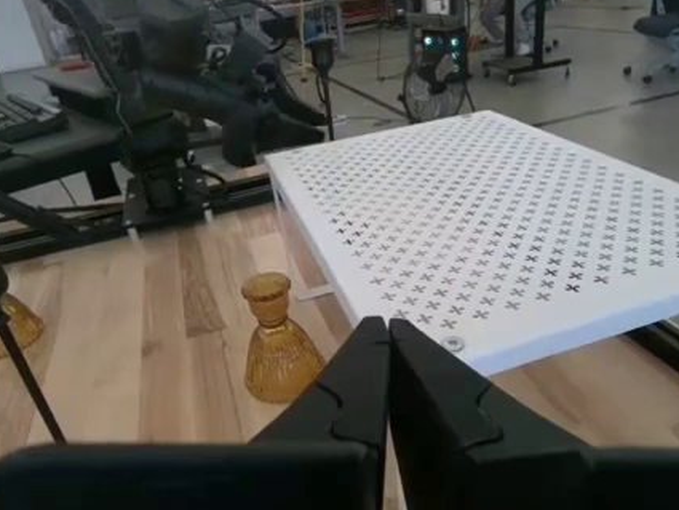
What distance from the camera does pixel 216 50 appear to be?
550 millimetres

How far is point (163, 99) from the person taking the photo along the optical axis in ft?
1.83

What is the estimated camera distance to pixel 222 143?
551mm

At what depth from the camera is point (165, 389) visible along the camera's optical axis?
0.44 meters

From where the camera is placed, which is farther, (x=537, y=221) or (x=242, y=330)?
(x=242, y=330)

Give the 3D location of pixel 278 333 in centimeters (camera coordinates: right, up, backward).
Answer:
(-4.8, -6.1, -40.6)

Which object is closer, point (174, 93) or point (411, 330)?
point (411, 330)

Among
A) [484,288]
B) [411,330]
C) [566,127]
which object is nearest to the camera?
[411,330]

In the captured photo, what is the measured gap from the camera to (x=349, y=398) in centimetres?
6.9

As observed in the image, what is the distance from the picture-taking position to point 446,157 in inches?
16.19

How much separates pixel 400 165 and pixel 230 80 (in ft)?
0.83

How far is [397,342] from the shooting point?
0.297ft

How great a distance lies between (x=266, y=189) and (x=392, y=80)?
381.1cm

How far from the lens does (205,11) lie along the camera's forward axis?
52.6 centimetres

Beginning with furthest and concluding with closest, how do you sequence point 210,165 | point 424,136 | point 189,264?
1. point 210,165
2. point 189,264
3. point 424,136

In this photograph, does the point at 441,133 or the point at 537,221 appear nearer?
the point at 537,221

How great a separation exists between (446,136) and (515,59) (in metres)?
4.54

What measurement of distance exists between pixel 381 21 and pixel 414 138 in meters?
5.08

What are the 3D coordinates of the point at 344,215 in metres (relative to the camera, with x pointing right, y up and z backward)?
(0.003, 0.027, -0.344)

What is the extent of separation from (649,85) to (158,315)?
435.8cm

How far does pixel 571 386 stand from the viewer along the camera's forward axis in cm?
39.3

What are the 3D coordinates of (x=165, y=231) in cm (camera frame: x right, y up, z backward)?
(-24.4, 3.4, -72.3)

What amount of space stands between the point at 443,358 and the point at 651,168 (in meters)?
3.06
